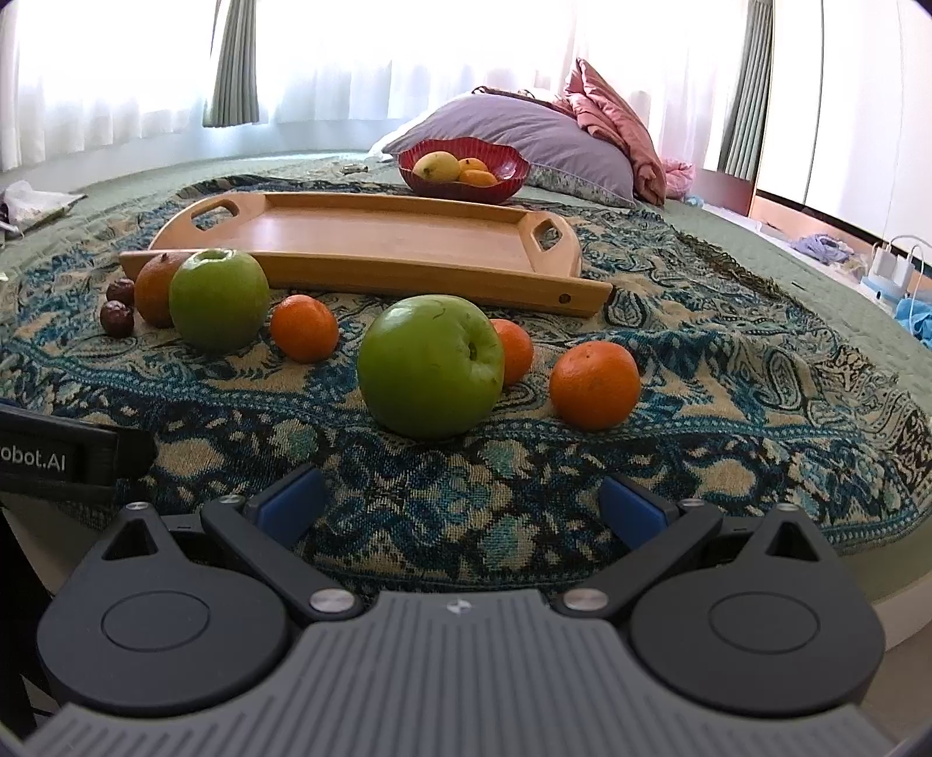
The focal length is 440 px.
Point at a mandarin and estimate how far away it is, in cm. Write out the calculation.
Location: (516, 349)
Edge pixels: (509, 321), (521, 380)
Apparent span = √((521 - 509)² + (380 - 321)²) = 60 px
True span ≈ 2.8 cm
Depth = focal length × true span / apparent span = 440 × 2.8 / 60 = 20.5 cm
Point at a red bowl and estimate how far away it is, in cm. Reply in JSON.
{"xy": [507, 172], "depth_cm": 67.3}
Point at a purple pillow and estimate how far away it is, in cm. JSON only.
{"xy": [524, 131], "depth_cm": 95.8}
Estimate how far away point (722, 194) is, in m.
1.545
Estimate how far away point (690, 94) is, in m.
1.351
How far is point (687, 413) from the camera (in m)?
0.186
